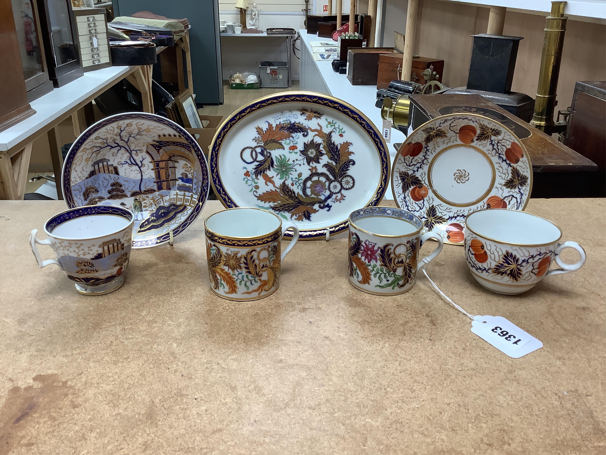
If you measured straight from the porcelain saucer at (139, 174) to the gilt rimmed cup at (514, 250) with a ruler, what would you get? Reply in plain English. Approximately 0.370 m.
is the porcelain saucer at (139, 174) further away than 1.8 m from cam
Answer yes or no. No.
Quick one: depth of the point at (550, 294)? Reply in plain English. It's about 0.687 m away.
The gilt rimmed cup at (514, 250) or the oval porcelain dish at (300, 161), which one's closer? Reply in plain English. The gilt rimmed cup, by the look of it.
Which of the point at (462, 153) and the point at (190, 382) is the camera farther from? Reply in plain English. It's the point at (462, 153).
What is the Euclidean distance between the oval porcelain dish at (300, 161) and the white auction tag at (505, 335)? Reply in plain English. approx 0.264 m
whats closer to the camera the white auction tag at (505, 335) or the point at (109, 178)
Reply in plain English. It looks like the white auction tag at (505, 335) is nearer.
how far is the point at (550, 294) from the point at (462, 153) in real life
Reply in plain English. Roughly 0.167 m.
